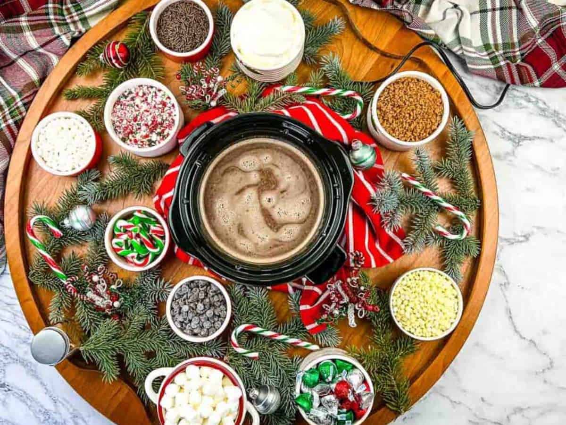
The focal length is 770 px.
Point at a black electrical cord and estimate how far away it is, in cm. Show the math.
Pixel: (451, 69)
Endpoints: (403, 56), (503, 98)
Size in pixels = sqrt((503 - 403)^2 + (98 - 56)^2) = 108 px
Real size: about 14.7 cm
Distance from the camera = focal length * real size / size in pixels = 770 * 14.7 / 108 = 104.8 cm
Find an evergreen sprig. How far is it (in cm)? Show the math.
Pixel: (427, 208)
Endpoints: (444, 269), (455, 117)
Size in pixels = sqrt((455 - 444)^2 + (269 - 117)^2) = 152 px
Real size: about 19.5 cm
Distance from the camera = focal length * real size / size in pixels = 770 * 19.5 / 152 = 98.8 cm
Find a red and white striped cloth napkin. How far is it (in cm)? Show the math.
Pixel: (357, 213)
Endpoints: (197, 116), (391, 261)
Size in pixels = sqrt((391 - 197)^2 + (261 - 116)^2) = 242 px
Real size: about 30.5 cm
Distance from the camera = focal length * real size / size in pixels = 770 * 30.5 / 242 = 97.0 cm
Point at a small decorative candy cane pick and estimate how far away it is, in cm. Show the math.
Pixel: (57, 269)
Endpoints: (28, 222), (107, 311)
Size in pixels = sqrt((107 - 28)^2 + (311 - 222)^2) = 119 px
Real size: about 15.0 cm
Distance from the camera = focal length * real size / size in pixels = 770 * 15.0 / 119 = 97.1 cm
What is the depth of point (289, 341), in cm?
96.3
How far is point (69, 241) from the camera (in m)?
0.987
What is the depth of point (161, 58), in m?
1.007
